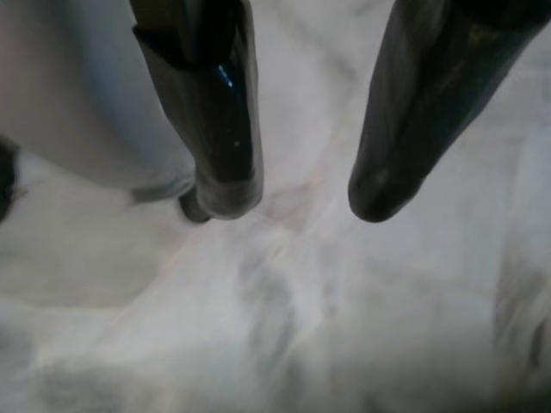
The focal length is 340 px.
Distance of the spot at pixel (x=214, y=150) from camera < 16 cm?
(1) No
(2) Yes

2

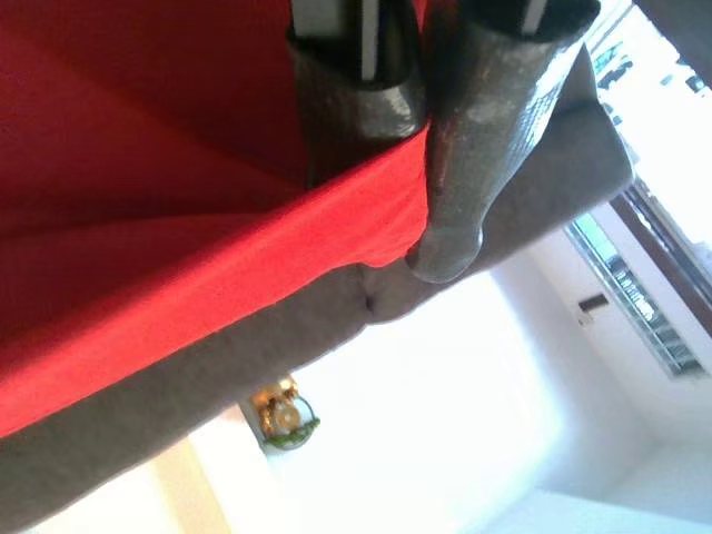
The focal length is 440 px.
Distance of the spot at pixel (x=609, y=168) from camera < 180 cm?
(1) No
(2) Yes

2

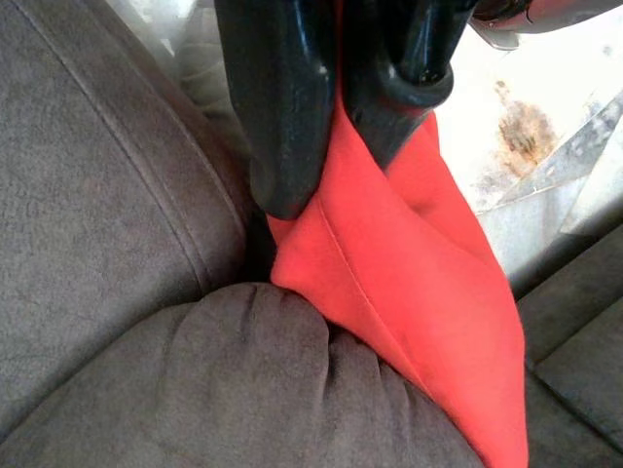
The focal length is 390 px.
Distance of the spot at pixel (x=210, y=162) from camera < 40 cm?
(1) No
(2) Yes

2

